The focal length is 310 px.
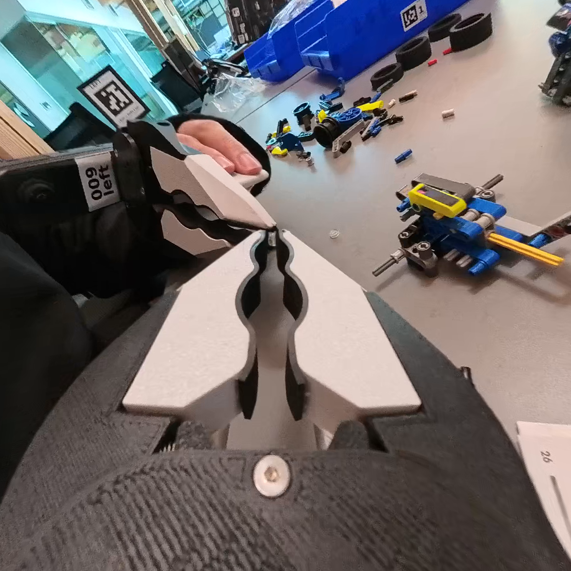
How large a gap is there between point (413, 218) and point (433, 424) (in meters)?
0.193

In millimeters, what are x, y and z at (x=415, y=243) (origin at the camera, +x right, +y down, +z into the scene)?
(80, -27, 193)

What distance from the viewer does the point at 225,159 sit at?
194 mm

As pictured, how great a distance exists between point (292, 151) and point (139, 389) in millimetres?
426

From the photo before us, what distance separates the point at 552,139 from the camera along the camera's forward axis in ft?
0.696

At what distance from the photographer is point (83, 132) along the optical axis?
107.5 cm

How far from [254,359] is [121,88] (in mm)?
2195

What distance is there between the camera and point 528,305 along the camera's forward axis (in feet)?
0.510

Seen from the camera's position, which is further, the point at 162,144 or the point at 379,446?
the point at 162,144

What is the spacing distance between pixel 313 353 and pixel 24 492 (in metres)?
0.058

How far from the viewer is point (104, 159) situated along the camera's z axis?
217 mm

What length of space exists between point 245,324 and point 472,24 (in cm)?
47.2

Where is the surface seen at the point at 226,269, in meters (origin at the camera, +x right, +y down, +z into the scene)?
(-0.020, -0.005, 0.103)

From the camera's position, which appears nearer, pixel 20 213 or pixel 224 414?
pixel 224 414

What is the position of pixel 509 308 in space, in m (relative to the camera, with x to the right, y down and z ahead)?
(0.110, 0.011, 0.159)

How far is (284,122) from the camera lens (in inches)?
20.27

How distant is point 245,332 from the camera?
0.081m

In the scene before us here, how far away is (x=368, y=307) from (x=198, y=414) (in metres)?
0.053

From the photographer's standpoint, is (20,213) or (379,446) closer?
(379,446)

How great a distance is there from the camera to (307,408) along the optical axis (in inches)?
3.02

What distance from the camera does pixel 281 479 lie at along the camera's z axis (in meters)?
0.054
